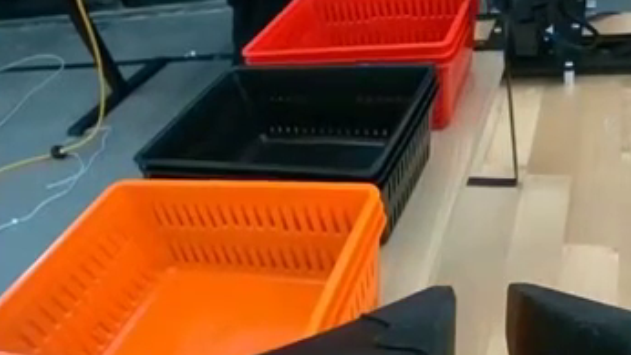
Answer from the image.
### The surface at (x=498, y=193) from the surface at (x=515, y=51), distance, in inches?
10.4 in

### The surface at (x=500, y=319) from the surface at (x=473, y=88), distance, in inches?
14.0 in

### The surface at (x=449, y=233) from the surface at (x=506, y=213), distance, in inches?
2.4 in

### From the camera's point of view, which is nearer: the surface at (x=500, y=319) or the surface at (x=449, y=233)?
the surface at (x=500, y=319)

